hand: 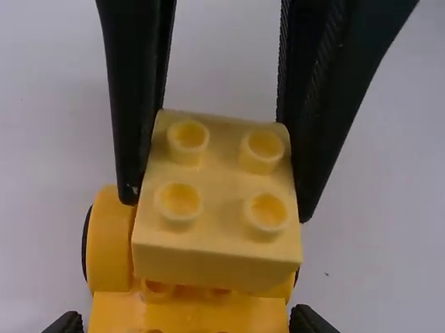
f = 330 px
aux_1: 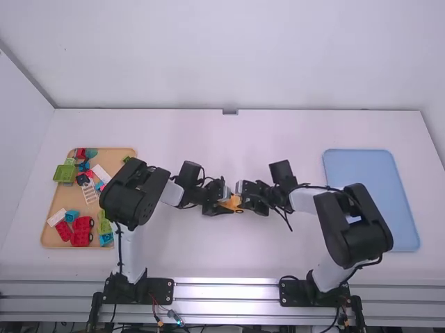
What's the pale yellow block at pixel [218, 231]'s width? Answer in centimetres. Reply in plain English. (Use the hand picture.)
Side to side, the width of the pale yellow block at pixel [218, 231] is about 3.2 centimetres.
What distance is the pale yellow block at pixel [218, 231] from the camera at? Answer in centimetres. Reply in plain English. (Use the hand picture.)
The depth of the pale yellow block at pixel [218, 231] is 6.6 centimetres.
